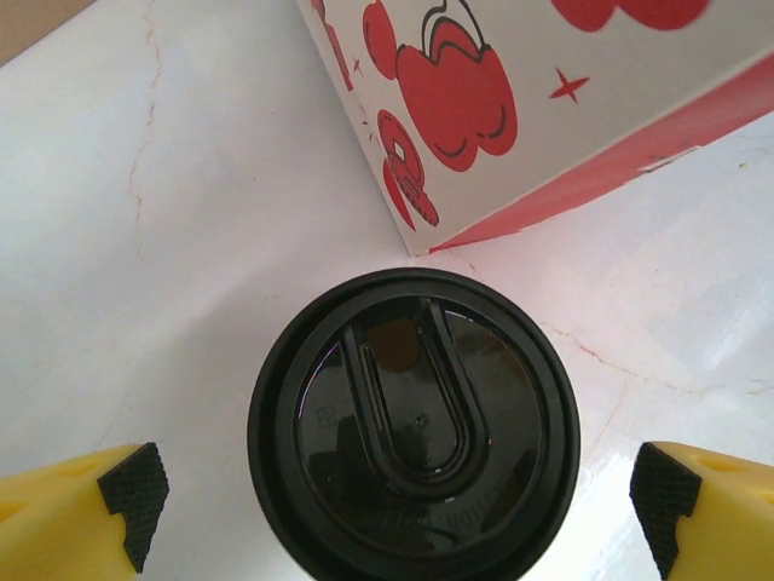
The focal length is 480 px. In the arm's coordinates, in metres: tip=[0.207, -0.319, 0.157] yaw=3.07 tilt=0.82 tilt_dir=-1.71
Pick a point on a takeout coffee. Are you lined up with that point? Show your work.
Takeout coffee: at (414, 424)
Spot straight below the gripper: (389, 468)
Gap right in the image ≈ 0.006 m
Gap up in the image ≈ 0.010 m
Image right, in the arm's axes = (cos(yaw), sin(yaw)) = (cos(3.07), sin(3.07)) = (-0.997, 0.072)
Image up, in the arm's axes = (-sin(yaw), cos(yaw)) = (-0.072, -0.997)
Move = gap right × image right + gap up × image up = 0.006 × (-0.997, 0.072) + 0.010 × (-0.072, -0.997) = (-0.007, -0.010) m
Goal = tip + move = (0.207, -0.319) + (-0.007, -0.010) = (0.200, -0.329) m
Distance to move = √((-0.007)² + (-0.010)²) = 0.012 m
Lined up (within 0.02 m)? 0.012 < 0.02, so yes
